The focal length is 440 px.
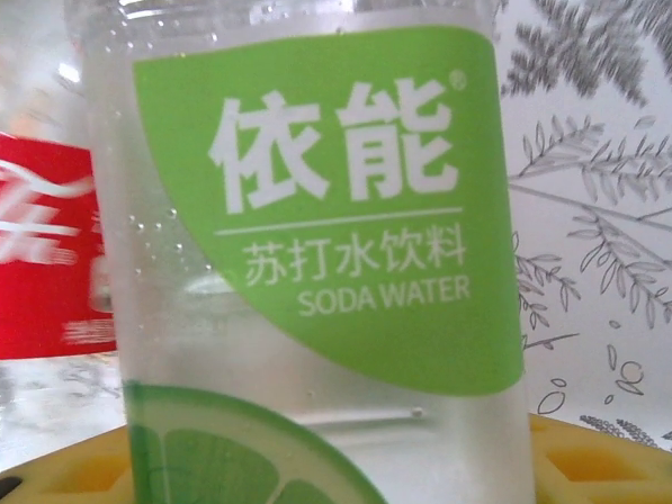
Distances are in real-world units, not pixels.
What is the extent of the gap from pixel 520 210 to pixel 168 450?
11.2cm

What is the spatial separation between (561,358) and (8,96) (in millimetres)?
202

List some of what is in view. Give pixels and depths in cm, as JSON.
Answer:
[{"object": "red-label bottle", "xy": [35, 269], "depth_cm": 8.9}, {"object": "green-label bottle", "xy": [316, 246], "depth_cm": 5.4}]

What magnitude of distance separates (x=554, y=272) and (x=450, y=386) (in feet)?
0.289

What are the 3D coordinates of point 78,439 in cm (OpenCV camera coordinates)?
(-8.4, 6.1, 14.3)

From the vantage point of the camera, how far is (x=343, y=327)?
2.11 inches

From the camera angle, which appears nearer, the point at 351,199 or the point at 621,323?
the point at 351,199

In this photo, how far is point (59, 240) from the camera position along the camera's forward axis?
3.58 inches

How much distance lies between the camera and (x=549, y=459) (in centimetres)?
6.7

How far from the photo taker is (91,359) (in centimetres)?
14.4

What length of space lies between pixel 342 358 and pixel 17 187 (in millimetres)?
77

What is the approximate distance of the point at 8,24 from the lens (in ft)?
0.523

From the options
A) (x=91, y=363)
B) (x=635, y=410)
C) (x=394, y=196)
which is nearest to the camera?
(x=394, y=196)

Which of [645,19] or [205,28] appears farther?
[645,19]

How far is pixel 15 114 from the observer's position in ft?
0.514

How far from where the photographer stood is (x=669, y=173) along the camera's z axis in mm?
123

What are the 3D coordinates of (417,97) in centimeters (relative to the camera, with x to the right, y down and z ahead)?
(1.0, -1.9, 5.3)

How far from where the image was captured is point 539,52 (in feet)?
0.432
